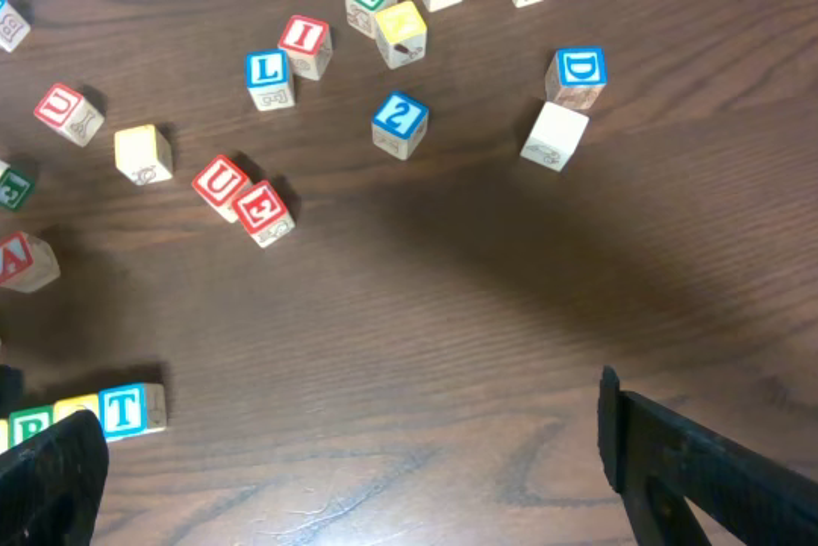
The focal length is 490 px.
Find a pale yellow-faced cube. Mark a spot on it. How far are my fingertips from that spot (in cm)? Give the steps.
Where the fingertips would meet: at (344, 451), depth ~ 9.5 cm
Pale yellow-faced cube: at (143, 149), depth ~ 35.1 cm
Ahead = object depth - fingertip depth = 35.1 - 9.5 = 25.6 cm
Right of the fingertips ~ -14.4 cm
Down from the fingertips ~ -12.2 cm
Total distance = sqrt(ahead**2 + right**2 + down**2) = sqrt(25.6**2 + (-14.4)**2 + (-12.2)**2) = 31.8 cm
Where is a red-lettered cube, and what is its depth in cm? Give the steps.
Position in the image: (261, 210)
Opposite edges: (247, 190), (278, 237)
Span in the image = sqrt((278 - 247)**2 + (237 - 190)**2) = 56 px
Actual span ~ 3.8 cm
Depth = focal length * actual span / span in the image = 490 * 3.8 / 56 = 33.2 cm
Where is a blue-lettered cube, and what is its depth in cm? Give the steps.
Position in the image: (132, 402)
Opposite edges: (128, 386), (138, 435)
Span in the image = sqrt((138 - 128)**2 + (435 - 386)**2) = 50 px
Actual span ~ 3.1 cm
Depth = focal length * actual span / span in the image = 490 * 3.1 / 50 = 30.4 cm
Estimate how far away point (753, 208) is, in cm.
33.1
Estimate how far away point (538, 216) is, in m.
0.343
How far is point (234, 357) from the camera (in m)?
0.337
